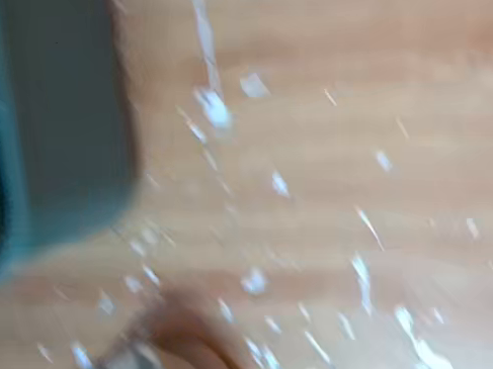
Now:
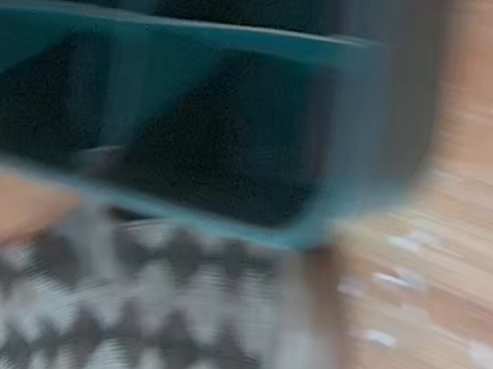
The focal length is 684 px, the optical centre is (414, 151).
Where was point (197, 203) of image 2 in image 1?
out of view
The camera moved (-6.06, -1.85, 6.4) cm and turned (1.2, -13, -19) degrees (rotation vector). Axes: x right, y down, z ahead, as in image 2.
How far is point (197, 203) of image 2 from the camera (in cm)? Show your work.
In image 1: out of view, so can't triangulate
Depth ≈ 23.9 cm
